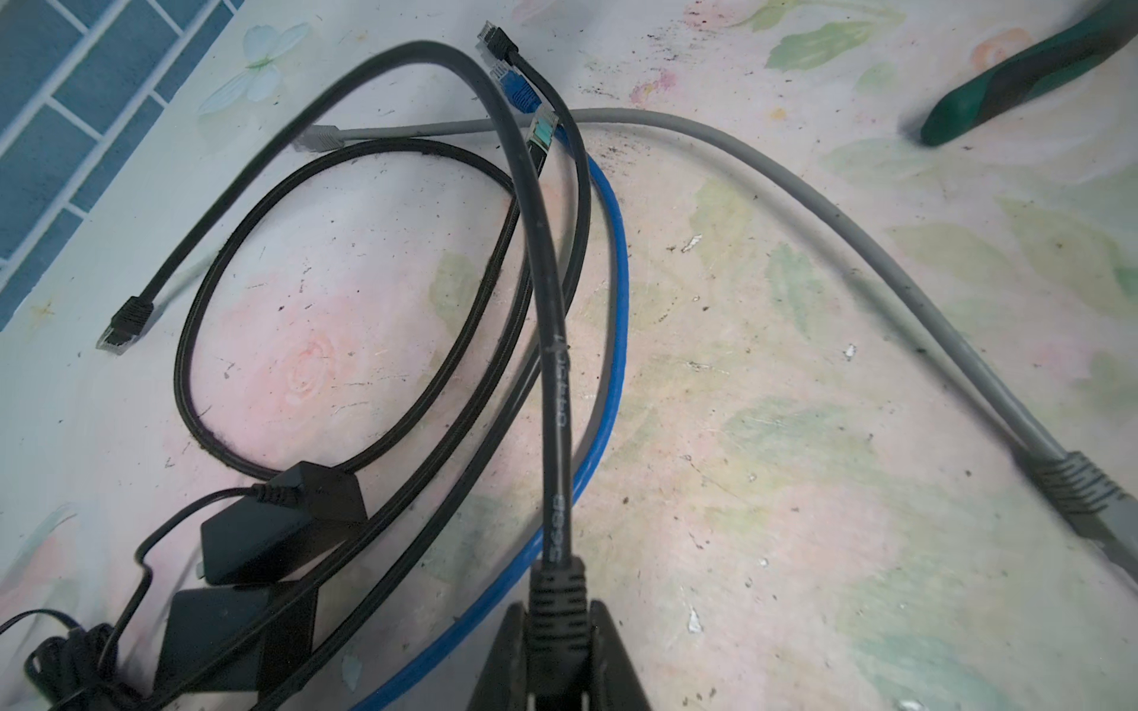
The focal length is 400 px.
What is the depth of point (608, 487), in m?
0.163
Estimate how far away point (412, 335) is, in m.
0.212
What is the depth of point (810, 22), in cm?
21.7
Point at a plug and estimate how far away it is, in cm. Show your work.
Pixel: (128, 322)
Opposite edges: (110, 351), (142, 300)
Apparent size = sqrt((142 - 110)^2 + (351 - 300)^2) = 60 px
Physical size: about 3.9 cm
Distance = focal length * physical size / apparent size = 400 * 3.9 / 60 = 26.0 cm
